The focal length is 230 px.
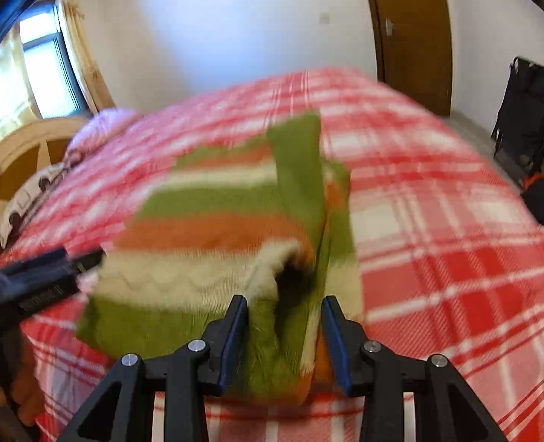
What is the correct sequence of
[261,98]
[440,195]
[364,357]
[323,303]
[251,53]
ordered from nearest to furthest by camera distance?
[364,357] → [323,303] → [440,195] → [261,98] → [251,53]

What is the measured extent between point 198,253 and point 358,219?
0.140 meters

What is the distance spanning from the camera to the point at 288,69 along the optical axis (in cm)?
180.0

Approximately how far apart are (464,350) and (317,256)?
12.4 cm

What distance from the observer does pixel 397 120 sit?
1.147 feet

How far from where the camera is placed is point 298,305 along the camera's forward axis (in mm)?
125

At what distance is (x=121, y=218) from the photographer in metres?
0.323

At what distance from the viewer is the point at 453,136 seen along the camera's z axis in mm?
296

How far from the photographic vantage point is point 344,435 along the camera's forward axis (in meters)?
0.084

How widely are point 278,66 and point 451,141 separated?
78.47 inches

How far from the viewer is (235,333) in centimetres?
8.6

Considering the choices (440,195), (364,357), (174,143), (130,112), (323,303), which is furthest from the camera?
(130,112)

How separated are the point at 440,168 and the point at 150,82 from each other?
2556 mm

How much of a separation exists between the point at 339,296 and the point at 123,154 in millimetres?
825

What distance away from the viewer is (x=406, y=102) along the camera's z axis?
0.452 meters

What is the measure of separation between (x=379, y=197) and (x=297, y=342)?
16.9 cm

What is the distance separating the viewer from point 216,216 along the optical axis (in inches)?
7.15

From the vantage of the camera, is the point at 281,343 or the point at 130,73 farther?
the point at 130,73

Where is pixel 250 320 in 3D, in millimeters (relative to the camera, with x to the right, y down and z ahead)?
(-11, 50, 109)

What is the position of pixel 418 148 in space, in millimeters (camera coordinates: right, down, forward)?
(206, -109, 272)

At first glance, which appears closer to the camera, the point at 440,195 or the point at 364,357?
the point at 364,357

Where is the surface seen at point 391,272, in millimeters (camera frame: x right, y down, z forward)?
(89, 37, 154)

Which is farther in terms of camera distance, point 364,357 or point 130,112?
point 130,112
